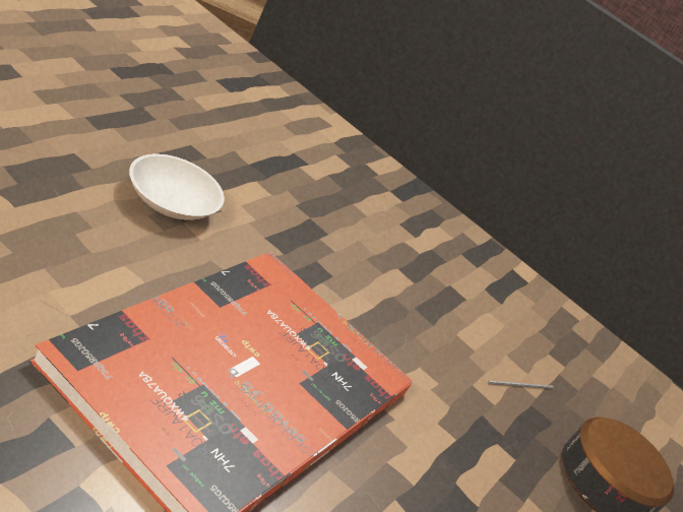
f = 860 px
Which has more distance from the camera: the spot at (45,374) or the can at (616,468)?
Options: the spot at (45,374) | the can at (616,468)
the can at (616,468)
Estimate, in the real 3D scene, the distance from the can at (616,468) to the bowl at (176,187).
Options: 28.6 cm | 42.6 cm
42.6 cm
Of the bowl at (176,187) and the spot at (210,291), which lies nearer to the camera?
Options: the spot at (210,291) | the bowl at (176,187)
the spot at (210,291)
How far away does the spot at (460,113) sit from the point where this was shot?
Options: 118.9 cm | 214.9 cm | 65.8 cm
118.9 cm
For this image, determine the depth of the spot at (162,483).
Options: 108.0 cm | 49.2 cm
49.2 cm
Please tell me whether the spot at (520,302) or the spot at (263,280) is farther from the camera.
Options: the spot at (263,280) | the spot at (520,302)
the spot at (520,302)
